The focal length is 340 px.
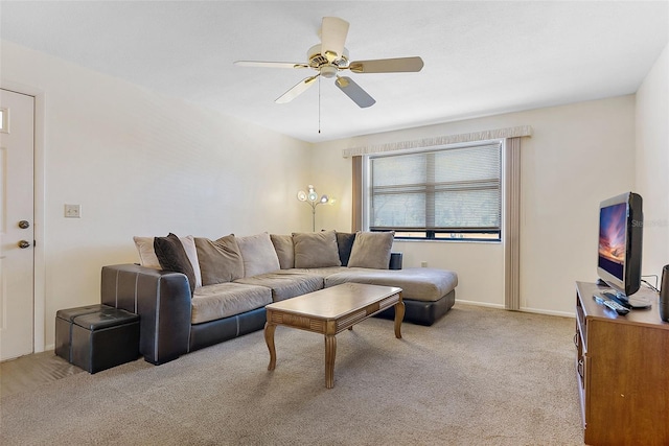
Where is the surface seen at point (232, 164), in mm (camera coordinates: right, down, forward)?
(-1345, -772, 4422)

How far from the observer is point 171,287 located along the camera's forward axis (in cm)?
248

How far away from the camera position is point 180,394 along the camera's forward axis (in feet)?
6.70

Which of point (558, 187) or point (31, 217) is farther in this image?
point (558, 187)

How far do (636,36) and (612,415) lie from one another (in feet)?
8.32

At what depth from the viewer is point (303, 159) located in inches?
224

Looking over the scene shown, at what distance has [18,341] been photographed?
104 inches

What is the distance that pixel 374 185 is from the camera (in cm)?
533

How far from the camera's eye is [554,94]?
139 inches

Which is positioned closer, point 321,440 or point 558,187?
point 321,440

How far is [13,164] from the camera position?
2611 millimetres

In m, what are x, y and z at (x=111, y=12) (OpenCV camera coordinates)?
(-1.44, -1.36, 2.16)

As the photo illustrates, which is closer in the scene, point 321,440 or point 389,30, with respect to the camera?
point 321,440

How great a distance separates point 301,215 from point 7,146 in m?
3.66

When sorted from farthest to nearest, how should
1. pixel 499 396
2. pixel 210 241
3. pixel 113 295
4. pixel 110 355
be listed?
1. pixel 210 241
2. pixel 113 295
3. pixel 110 355
4. pixel 499 396

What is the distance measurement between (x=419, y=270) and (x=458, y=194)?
47.9 inches

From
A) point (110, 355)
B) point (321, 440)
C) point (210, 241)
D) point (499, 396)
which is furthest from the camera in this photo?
point (210, 241)

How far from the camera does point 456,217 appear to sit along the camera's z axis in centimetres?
461

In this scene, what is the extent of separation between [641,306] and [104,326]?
3.29m

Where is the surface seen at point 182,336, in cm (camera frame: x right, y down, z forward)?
(-117, 87, 257)

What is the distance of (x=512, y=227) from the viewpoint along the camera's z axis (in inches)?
161

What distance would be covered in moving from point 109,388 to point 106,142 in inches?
86.1

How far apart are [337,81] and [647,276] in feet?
9.12
